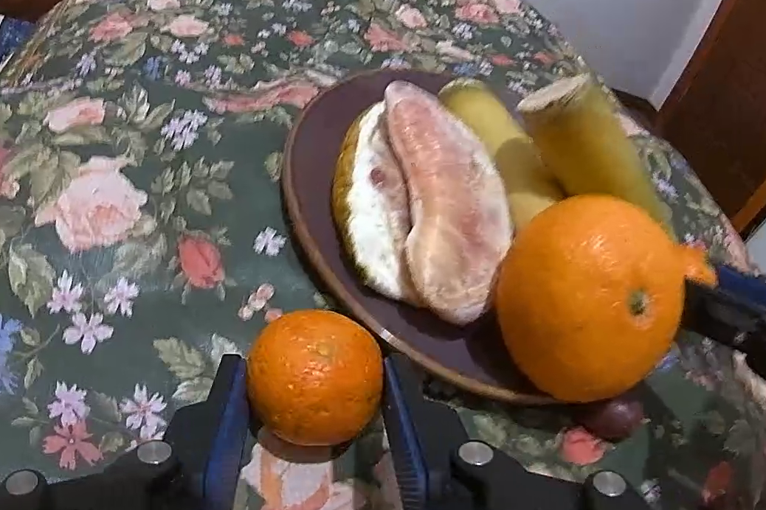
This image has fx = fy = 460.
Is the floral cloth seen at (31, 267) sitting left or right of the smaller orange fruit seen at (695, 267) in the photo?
left
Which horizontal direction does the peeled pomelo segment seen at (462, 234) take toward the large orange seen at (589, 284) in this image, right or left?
right
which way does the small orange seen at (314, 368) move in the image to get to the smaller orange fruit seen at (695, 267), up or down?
up
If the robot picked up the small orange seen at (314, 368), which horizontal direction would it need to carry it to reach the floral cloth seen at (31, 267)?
left
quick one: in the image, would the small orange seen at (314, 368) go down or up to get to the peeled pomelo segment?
up
